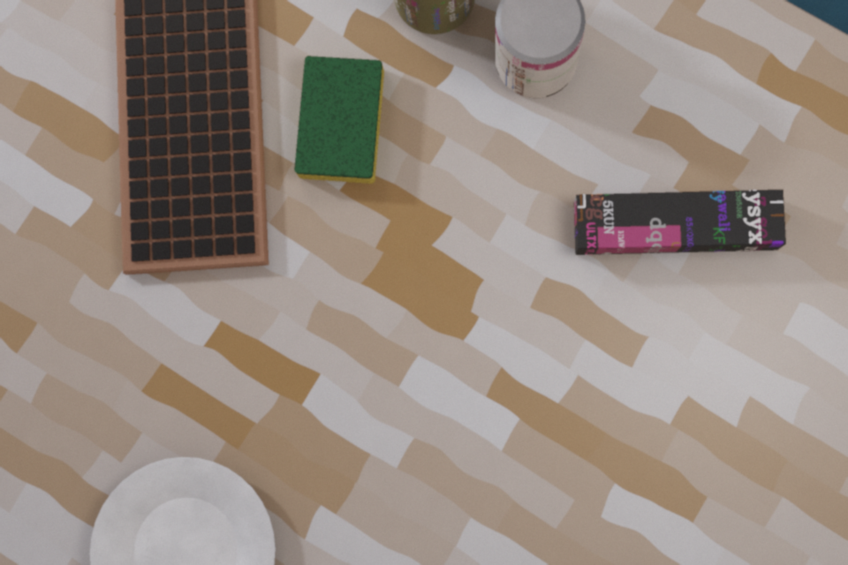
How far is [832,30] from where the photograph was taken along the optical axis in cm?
113.8

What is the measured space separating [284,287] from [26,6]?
14.28 inches

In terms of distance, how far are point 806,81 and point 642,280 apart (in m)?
0.233

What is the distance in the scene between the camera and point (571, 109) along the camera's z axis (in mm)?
1141

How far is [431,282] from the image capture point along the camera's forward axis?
1.127 metres

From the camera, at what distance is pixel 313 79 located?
3.707 ft

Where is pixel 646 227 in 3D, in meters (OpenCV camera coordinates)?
(0.191, -0.047, 1.087)

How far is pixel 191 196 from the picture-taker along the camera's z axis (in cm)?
113.5

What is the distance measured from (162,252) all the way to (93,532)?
25.1 centimetres

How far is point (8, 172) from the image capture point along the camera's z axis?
1.162 m

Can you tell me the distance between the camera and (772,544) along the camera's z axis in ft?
3.547

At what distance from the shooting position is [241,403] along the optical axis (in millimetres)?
1122

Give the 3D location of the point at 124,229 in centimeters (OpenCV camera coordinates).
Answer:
(-26.8, -4.8, 113.4)

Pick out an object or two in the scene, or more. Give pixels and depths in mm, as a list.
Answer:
- keyboard (190, 135): 1140 mm
- box (679, 222): 1086 mm

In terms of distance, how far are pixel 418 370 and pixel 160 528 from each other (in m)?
0.264
